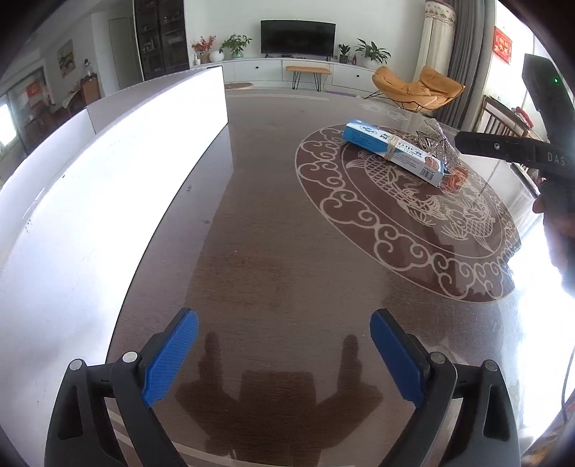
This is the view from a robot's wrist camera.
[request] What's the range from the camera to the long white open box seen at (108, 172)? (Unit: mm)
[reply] It's 104 millimeters away.
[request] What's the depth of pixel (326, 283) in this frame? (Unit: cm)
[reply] I'd say 15.0 centimeters.
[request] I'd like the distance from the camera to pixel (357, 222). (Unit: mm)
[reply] Roughly 184 millimeters from the viewpoint.
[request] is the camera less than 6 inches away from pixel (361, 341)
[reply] yes
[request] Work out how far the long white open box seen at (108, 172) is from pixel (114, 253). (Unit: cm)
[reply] I'd say 5.6 centimeters.
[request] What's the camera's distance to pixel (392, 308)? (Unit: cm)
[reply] Roughly 13.8 centimeters from the viewpoint.
